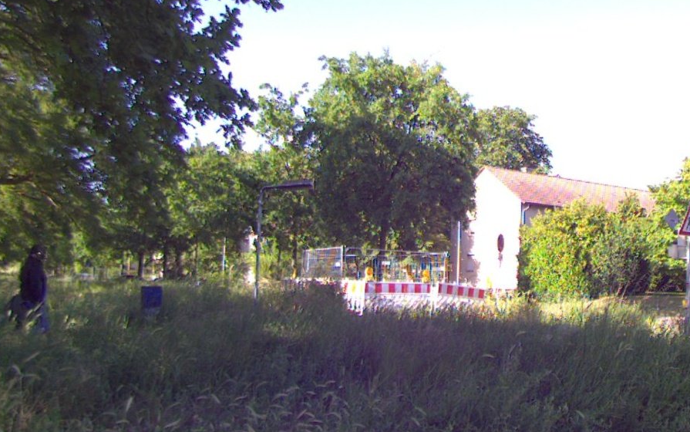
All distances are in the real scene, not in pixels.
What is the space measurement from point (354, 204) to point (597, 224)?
66.4 ft

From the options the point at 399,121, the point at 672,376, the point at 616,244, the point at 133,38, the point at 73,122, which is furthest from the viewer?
the point at 616,244

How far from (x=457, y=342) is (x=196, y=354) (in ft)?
8.55

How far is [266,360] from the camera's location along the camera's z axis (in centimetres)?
668

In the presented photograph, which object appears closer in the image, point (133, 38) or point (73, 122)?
point (133, 38)

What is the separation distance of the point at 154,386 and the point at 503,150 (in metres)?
73.9

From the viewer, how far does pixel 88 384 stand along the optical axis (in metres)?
5.65

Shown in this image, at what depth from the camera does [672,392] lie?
628 cm

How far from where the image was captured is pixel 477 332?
7.97m

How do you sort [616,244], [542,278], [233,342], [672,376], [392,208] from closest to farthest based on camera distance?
1. [672,376]
2. [233,342]
3. [392,208]
4. [616,244]
5. [542,278]

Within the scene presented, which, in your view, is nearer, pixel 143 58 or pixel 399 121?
pixel 143 58

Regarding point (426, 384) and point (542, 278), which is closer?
point (426, 384)

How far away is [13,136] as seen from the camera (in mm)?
28961

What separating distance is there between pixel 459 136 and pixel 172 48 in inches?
1201

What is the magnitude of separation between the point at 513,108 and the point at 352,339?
7335cm

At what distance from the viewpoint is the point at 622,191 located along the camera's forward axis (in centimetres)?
5700

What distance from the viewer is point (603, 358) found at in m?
6.64

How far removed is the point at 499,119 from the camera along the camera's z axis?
77.2 meters

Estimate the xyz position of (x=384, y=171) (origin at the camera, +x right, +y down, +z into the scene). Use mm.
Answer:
(1697, -1755, 31664)

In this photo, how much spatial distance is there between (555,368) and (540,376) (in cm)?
16

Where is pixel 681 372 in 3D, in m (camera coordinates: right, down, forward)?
(3.14, 1.39, 6.66)

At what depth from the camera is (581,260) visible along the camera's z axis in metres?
44.3

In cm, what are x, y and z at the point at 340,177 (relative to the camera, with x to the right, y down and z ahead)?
(-10, -164, 3443)
